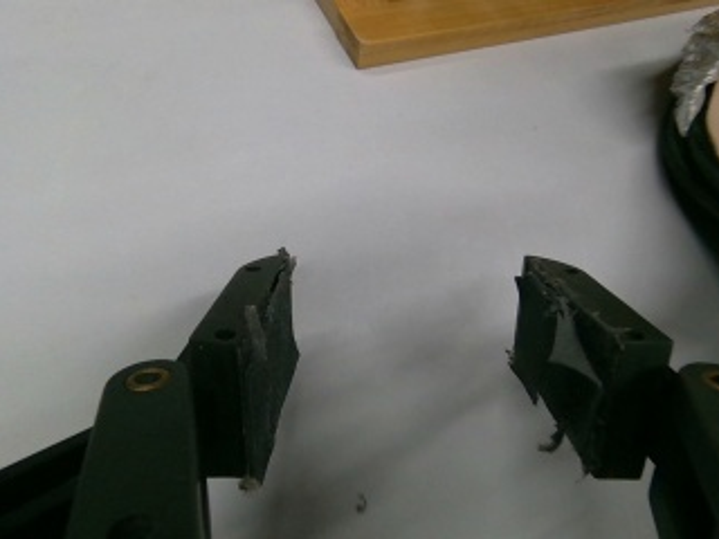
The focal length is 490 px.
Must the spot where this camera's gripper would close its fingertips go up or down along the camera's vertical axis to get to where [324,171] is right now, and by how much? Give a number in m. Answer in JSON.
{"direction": "up", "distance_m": 0.037}

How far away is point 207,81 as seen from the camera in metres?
0.158

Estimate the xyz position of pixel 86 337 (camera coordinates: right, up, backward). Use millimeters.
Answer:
(-63, -16, -114)

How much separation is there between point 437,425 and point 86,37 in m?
0.164

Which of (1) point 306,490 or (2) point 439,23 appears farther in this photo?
(2) point 439,23

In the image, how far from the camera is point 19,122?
14.1cm

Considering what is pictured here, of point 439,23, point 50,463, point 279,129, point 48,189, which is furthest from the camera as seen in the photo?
point 439,23

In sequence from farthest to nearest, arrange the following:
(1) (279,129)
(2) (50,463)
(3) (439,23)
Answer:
(3) (439,23) → (1) (279,129) → (2) (50,463)

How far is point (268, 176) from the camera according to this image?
0.143 metres

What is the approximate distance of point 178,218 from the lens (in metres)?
0.132

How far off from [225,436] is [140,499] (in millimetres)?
22

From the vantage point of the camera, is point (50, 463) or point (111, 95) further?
point (111, 95)

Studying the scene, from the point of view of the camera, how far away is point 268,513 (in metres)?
0.101

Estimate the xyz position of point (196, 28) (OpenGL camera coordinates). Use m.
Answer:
(-0.057, 0.085, -0.171)

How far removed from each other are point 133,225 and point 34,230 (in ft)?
0.078

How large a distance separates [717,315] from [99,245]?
17.2 cm

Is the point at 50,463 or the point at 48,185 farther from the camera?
the point at 48,185

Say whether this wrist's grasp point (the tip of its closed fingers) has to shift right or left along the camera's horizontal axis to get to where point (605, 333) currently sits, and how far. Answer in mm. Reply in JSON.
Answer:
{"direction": "right", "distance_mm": 25}

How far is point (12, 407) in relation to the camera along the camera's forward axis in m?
0.105

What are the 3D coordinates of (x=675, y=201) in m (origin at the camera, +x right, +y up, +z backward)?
(0.105, 0.023, -0.159)

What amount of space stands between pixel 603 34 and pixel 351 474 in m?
0.200

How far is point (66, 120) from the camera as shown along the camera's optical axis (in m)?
0.144

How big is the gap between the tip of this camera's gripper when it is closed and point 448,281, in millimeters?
24

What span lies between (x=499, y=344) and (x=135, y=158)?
4.47 inches

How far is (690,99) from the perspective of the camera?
0.518ft

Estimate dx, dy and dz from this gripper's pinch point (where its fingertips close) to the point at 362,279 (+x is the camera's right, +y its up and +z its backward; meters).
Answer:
(-0.010, 0.005, -0.017)

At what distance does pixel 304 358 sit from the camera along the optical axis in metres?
0.118
